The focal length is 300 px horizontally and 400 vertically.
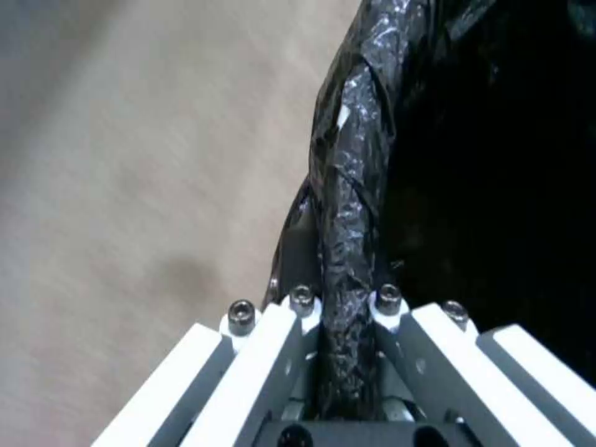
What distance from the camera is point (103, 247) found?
1.338 ft

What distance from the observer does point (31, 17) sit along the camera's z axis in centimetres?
53.0

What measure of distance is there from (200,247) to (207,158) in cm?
11.7

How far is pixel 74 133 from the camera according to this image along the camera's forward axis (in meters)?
0.46

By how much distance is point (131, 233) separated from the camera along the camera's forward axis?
42.3 cm

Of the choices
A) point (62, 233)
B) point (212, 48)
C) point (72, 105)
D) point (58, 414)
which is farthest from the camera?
point (212, 48)

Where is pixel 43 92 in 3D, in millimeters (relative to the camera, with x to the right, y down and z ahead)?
(-410, -158, 482)

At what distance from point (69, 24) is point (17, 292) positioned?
0.38 metres

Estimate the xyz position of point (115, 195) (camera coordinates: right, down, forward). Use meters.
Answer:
(-0.264, -0.030, 0.437)

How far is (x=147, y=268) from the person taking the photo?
0.41 m

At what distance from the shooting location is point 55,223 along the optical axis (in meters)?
0.41

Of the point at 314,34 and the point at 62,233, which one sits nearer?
the point at 62,233

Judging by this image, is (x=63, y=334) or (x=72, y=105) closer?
(x=63, y=334)

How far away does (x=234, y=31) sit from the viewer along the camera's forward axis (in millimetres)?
602

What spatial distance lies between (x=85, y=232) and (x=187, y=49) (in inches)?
12.16

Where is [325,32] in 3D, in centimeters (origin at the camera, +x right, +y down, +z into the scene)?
(5.8, -30.4, 64.2)

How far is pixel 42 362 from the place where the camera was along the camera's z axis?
1.153 feet

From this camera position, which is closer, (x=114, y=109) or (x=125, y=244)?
(x=125, y=244)

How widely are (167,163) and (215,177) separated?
7.5 centimetres

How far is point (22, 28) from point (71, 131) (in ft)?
0.67

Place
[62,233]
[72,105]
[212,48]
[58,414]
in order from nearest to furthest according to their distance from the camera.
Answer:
1. [58,414]
2. [62,233]
3. [72,105]
4. [212,48]

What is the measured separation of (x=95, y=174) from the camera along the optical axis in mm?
443

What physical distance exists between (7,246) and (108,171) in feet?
0.45
